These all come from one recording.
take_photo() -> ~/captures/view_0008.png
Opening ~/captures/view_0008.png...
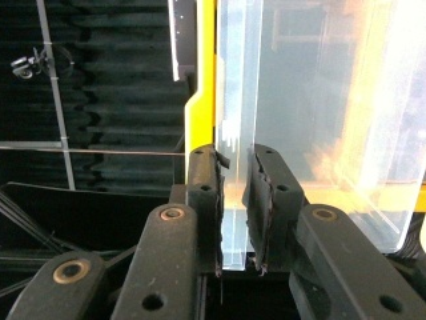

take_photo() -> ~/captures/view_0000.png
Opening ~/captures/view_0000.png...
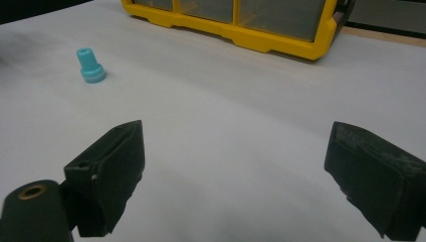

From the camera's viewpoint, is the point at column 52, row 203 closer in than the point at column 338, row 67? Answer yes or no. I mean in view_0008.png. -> No.
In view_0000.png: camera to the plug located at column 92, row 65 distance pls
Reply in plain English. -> From the look of it, the plug located at column 92, row 65 is 0.26 metres from the camera.
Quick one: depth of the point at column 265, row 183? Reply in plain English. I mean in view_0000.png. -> Measured from the camera, the point at column 265, row 183 is 0.17 metres away.
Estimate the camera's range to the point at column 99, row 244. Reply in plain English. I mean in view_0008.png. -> The estimated depth of the point at column 99, row 244 from the camera is 1.30 metres.
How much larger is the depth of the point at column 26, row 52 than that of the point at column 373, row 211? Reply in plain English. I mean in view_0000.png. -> Behind the point at column 373, row 211, at a greater camera distance, sits the point at column 26, row 52, by 0.27 metres.
